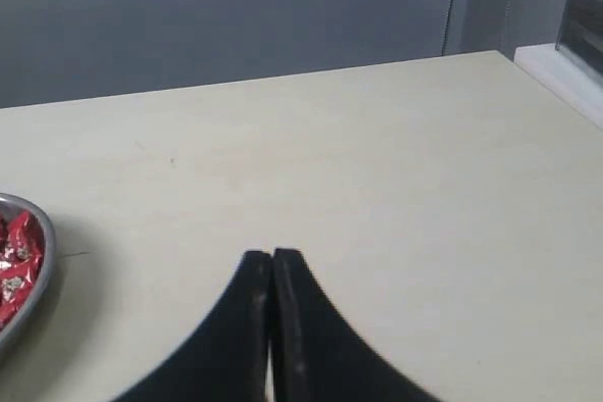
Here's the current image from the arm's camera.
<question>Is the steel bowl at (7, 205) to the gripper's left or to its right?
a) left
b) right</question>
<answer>a) left</answer>
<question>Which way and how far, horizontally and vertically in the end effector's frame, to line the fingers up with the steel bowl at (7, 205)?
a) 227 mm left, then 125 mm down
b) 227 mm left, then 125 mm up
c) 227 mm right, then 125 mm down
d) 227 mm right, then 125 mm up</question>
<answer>a) 227 mm left, then 125 mm down</answer>
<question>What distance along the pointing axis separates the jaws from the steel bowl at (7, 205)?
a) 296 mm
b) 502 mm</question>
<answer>a) 296 mm</answer>
